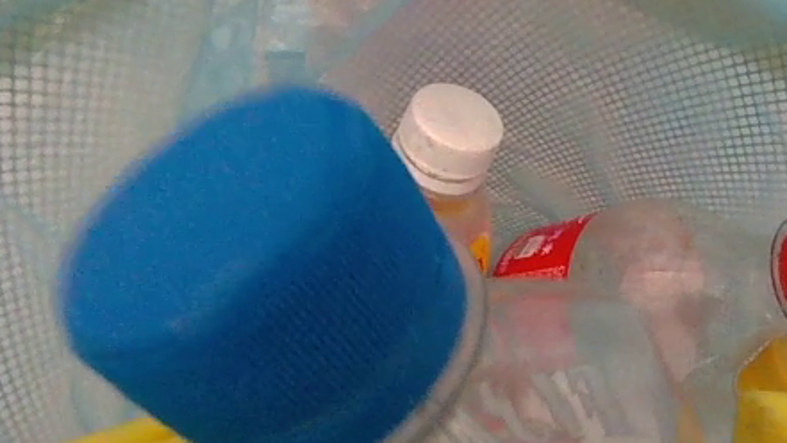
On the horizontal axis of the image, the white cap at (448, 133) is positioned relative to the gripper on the left.
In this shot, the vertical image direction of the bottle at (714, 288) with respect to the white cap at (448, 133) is down.
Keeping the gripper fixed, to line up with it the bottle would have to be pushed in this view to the left.
